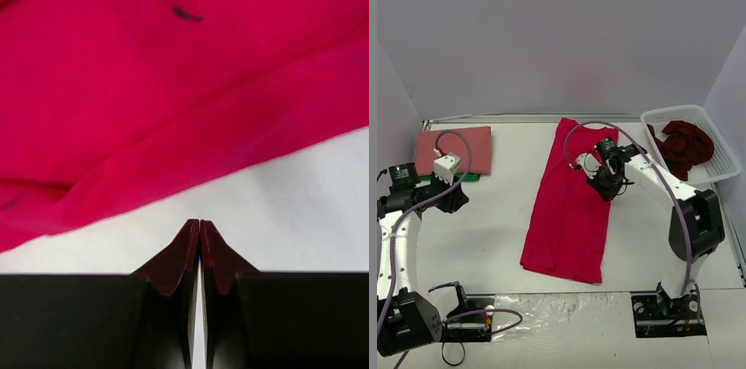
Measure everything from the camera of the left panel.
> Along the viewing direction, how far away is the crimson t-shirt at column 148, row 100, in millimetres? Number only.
199
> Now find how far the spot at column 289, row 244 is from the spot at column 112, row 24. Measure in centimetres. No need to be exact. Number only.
22
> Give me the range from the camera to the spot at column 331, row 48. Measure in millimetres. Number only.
178
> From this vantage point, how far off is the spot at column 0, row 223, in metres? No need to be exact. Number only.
0.26
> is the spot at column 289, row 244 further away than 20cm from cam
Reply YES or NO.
YES
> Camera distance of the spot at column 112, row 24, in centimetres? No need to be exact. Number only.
17
